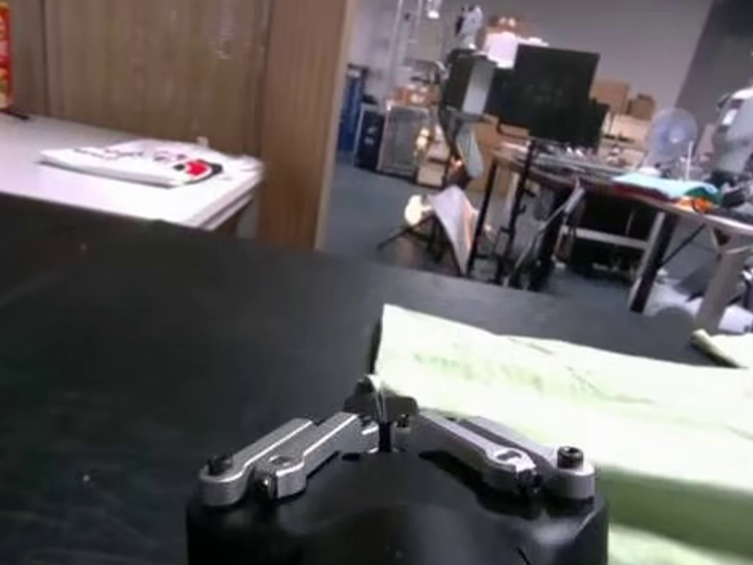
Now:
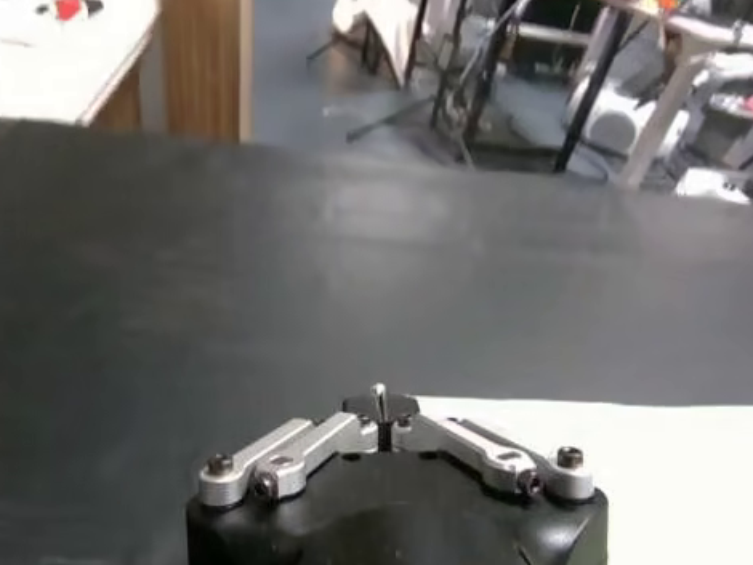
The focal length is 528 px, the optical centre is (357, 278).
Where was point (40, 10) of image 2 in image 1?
[178, 167]
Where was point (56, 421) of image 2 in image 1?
[157, 369]
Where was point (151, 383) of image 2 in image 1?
[224, 361]
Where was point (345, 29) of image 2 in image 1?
[414, 223]
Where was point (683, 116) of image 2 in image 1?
[744, 312]
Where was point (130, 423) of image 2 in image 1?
[206, 378]
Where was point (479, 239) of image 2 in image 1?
[494, 325]
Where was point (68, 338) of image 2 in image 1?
[171, 331]
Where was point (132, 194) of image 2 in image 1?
[227, 267]
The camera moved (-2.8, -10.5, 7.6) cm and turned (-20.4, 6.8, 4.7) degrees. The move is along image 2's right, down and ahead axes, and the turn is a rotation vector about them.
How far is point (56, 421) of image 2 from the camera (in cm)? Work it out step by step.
Same point in image 1: (157, 369)
Lens distortion: small
With the camera's turn undone = (157, 369) rotated by (20.4, -6.8, -4.7) degrees = (83, 199)
Disparity in y = 199 - 421 = -222 px
Pixels from centre = 199 - 278 = -79 px
Depth = (focal length * move down - pixels from centre * move ahead) / disparity = (528 * (-10.5) - (-79) * 7.6) / (-222) = (-5544 - (-600.4)) / (-222) = -4943.6 / (-222) = 22.3 cm
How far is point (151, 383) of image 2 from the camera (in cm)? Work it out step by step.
Same point in image 1: (224, 361)
Lens distortion: small
With the camera's turn undone = (224, 361) rotated by (20.4, -6.8, -4.7) degrees = (153, 184)
Disparity in y = 184 - 383 = -199 px
Pixels from centre = 184 - 278 = -94 px
Depth = (focal length * move down - pixels from centre * move ahead) / disparity = (528 * (-10.5) - (-94) * 7.6) / (-199) = (-5544 - (-714.4)) / (-199) = -4829.6 / (-199) = 24.3 cm
